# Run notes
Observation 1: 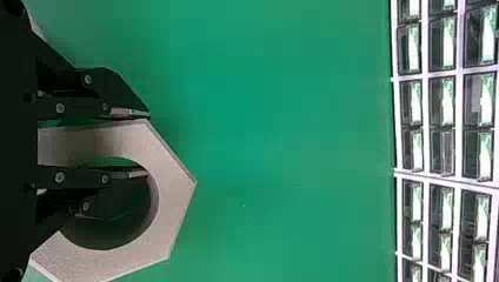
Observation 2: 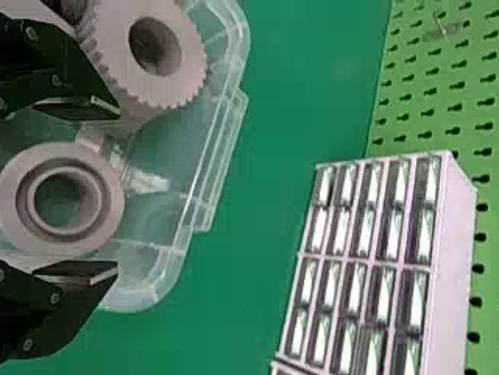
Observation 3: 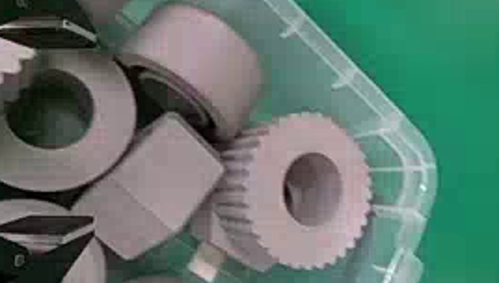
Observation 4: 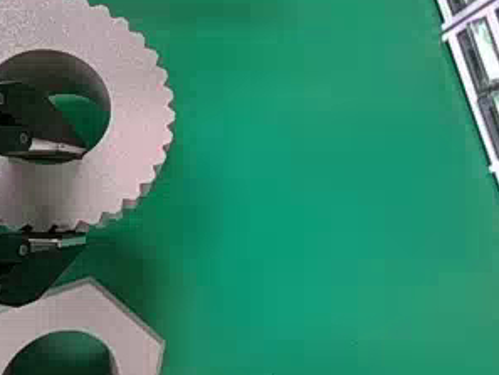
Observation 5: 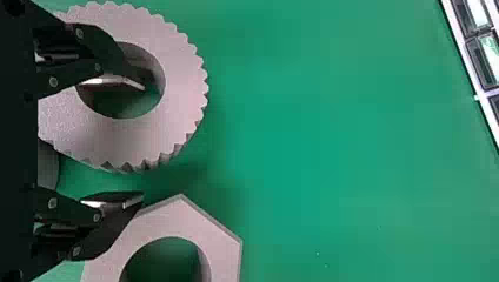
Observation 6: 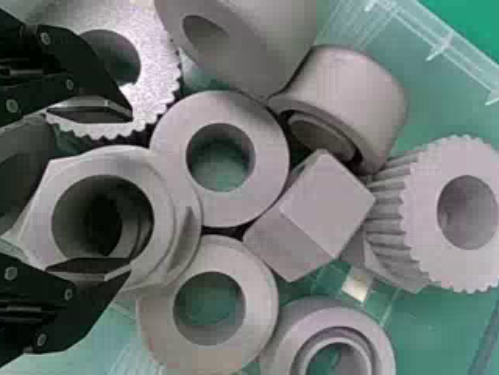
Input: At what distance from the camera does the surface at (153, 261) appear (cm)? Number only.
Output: 18.9
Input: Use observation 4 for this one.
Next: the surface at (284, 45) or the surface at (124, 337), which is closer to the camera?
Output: surface at (124, 337)
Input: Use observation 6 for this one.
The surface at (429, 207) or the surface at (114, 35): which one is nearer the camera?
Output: surface at (429, 207)
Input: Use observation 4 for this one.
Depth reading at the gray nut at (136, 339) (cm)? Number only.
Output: 16.8
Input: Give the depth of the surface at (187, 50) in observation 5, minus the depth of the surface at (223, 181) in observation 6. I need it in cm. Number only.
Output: -14.2
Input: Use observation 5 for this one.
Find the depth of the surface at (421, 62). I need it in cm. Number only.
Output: 33.9
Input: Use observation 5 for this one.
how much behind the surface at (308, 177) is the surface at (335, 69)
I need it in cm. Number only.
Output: 3.8
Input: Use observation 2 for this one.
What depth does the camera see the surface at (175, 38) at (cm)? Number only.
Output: 30.9
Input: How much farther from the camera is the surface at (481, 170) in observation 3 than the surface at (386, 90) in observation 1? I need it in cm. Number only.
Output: 10.5
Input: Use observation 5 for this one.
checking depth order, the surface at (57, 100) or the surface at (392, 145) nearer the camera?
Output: surface at (57, 100)
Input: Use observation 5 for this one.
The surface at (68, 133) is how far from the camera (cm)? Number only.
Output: 13.2
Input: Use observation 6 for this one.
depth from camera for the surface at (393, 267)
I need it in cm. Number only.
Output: 24.1
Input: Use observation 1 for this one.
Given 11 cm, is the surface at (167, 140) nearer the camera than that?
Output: no
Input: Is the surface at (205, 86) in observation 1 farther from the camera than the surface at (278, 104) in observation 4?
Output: no
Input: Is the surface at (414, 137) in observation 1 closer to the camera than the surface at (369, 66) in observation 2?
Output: yes
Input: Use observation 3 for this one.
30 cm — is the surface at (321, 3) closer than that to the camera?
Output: no
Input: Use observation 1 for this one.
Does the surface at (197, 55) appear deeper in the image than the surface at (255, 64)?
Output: no
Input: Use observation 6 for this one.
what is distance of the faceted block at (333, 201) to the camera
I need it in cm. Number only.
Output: 21.4
